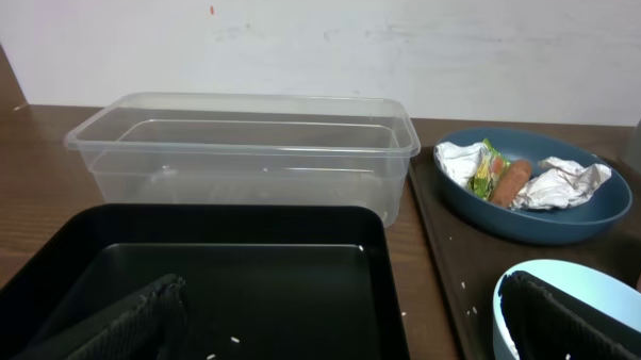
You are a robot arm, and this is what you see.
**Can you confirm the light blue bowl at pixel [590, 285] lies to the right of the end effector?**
Yes

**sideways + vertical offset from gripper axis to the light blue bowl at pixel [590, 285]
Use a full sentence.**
To center the light blue bowl at pixel [590, 285] on the tool axis, the gripper moves 18.4 cm to the right and 11.8 cm down.

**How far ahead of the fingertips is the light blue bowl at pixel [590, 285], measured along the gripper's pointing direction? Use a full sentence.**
For the fingertips to be even with the light blue bowl at pixel [590, 285], the arm must advance 12.0 cm.

